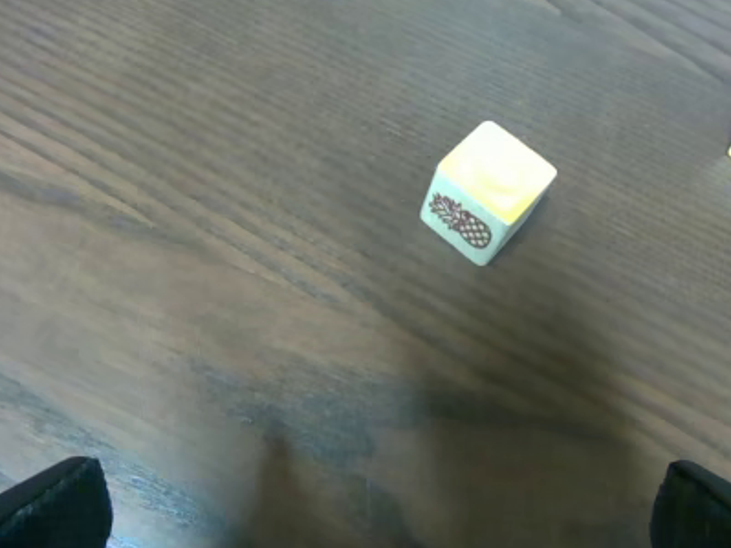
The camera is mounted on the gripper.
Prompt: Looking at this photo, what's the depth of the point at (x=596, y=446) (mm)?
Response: 182 mm.

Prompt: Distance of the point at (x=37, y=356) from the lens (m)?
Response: 0.175 m.

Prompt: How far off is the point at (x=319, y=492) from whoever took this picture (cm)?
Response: 16.7 cm.

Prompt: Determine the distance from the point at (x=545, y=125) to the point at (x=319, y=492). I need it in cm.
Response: 16.4 cm.

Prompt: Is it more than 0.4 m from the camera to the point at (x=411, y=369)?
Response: No.

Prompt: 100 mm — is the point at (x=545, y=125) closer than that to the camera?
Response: No.

